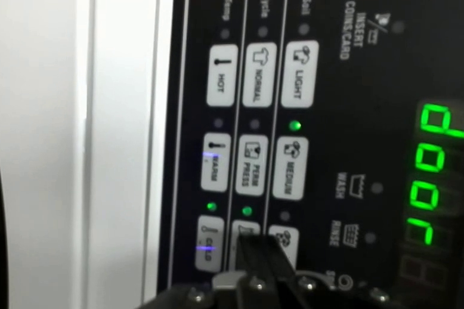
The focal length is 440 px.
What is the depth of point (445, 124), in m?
0.150
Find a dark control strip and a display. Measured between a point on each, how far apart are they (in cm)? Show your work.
Dark control strip: at (345, 107), depth ≈ 16.6 cm
Display: at (429, 158), depth ≈ 15.3 cm
Offset in the image plane ≈ 3.2 cm
Depth offset = 16.6 - 15.3 = 1.3 cm
Straight-line distance = √(offset in the image plane² + depth offset²) = √(3.2² + 1.3²) = 3.5 cm
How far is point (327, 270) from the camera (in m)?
0.173
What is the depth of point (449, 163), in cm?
15.0
